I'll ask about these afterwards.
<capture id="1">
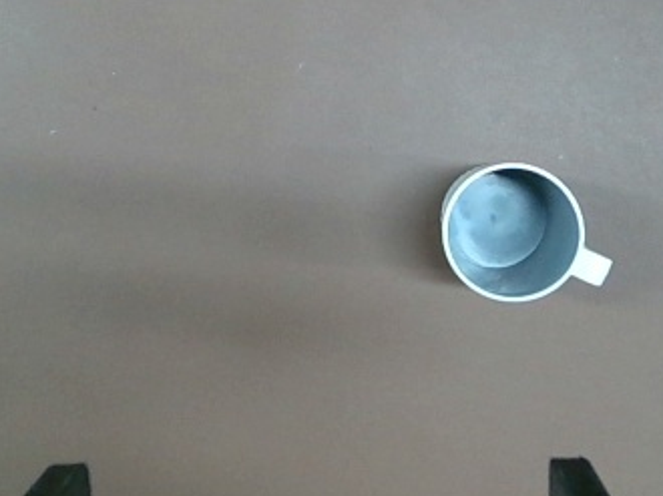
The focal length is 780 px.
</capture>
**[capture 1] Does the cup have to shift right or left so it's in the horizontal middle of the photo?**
left

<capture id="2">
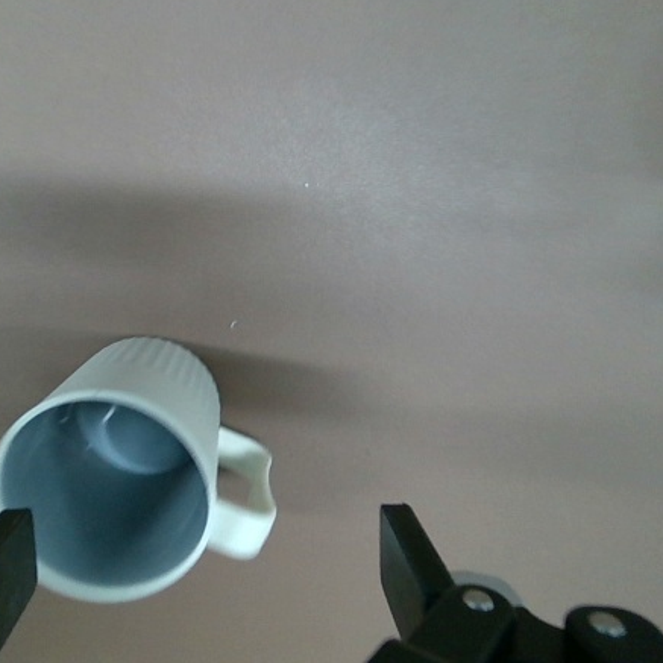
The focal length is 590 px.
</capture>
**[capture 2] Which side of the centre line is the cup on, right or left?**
left

